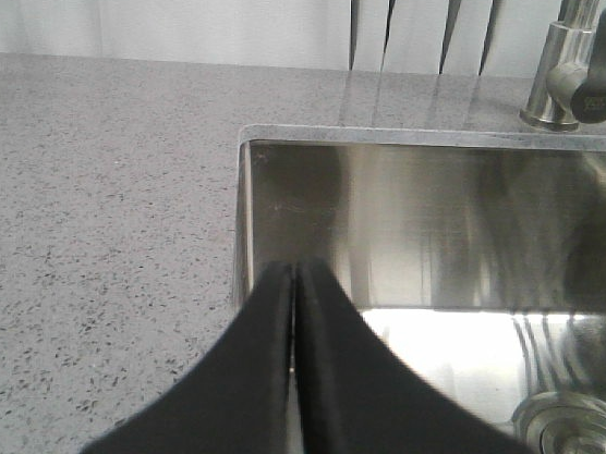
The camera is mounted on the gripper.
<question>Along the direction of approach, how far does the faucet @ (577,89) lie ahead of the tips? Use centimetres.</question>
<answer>32.6</answer>
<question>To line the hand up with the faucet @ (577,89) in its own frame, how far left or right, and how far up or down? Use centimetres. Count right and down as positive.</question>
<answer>+23.6, +3.0</answer>
